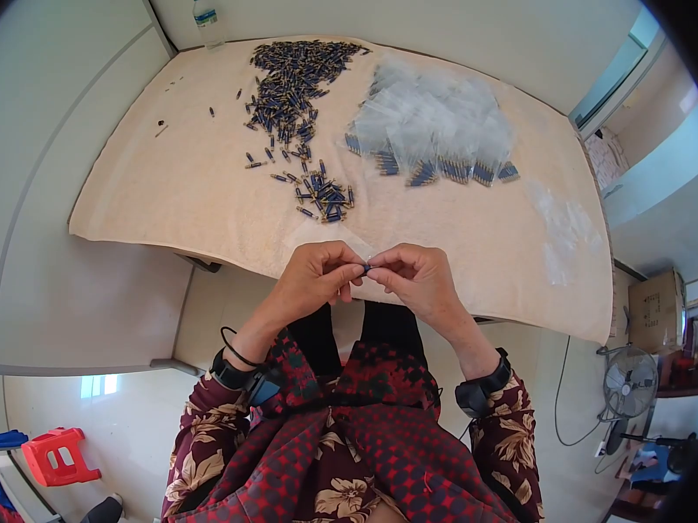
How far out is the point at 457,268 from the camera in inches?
15.59

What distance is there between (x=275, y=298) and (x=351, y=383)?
255 millimetres

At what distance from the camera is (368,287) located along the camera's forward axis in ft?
1.256

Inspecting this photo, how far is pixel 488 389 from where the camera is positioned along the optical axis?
29.1 centimetres

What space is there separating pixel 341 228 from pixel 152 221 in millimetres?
348

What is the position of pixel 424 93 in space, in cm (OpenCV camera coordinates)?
(15.9, -33.7, 44.7)

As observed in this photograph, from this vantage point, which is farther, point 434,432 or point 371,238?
point 371,238

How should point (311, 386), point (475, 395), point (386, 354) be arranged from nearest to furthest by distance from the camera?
point (475, 395) < point (311, 386) < point (386, 354)

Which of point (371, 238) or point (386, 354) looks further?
point (386, 354)

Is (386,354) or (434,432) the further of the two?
(386,354)

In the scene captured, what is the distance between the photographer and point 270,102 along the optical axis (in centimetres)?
46.3

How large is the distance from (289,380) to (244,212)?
0.333 meters

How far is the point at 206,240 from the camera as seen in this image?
39.2 cm

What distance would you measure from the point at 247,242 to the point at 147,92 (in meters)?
0.658

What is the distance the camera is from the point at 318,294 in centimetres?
28.1

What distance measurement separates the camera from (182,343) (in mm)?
1068

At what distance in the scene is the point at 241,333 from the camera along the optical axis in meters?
0.286

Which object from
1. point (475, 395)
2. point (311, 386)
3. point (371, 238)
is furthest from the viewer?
point (311, 386)

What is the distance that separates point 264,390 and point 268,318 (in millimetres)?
107

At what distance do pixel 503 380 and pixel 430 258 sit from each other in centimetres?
20.0

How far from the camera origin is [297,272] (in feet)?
0.918

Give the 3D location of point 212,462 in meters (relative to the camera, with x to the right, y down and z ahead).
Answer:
(-0.144, 0.223, 0.204)

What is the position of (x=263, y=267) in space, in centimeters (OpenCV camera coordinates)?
(-12.7, 0.9, 38.6)
